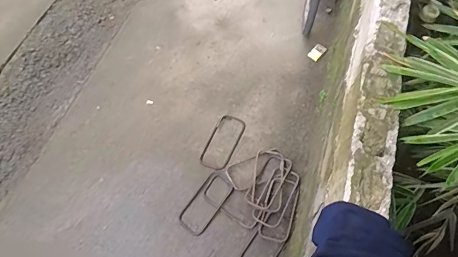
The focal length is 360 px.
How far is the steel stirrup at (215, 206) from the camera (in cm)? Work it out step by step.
Edges: (225, 178), (185, 230)
True span ≈ 27.5 cm
Span in the image = √((225 - 185)² + (230 - 178)²) = 66 px
Depth = focal length × true span / span in the image = 360 × 27.5 / 66 = 150.0 cm
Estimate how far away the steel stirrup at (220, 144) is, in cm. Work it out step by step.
Edges: (235, 117), (209, 168)
True span ≈ 26.3 cm
Span in the image = √((235 - 209)² + (168 - 117)²) = 57 px
Depth = focal length × true span / span in the image = 360 × 26.3 / 57 = 166.1 cm
